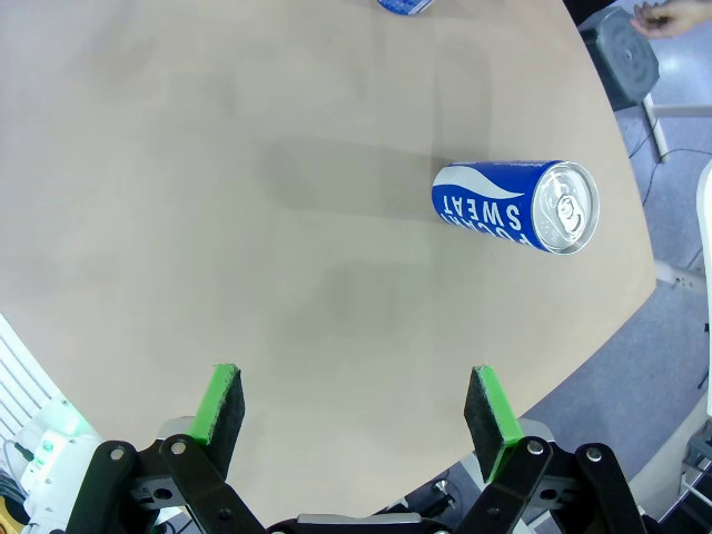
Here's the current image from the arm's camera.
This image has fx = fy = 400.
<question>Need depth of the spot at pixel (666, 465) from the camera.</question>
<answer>approx. 2148 millimeters</answer>
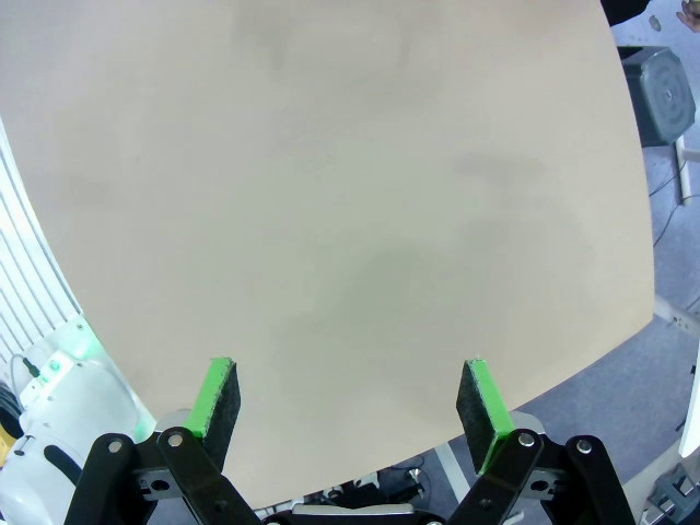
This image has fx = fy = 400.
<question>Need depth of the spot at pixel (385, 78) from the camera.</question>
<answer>approx. 290 millimeters</answer>
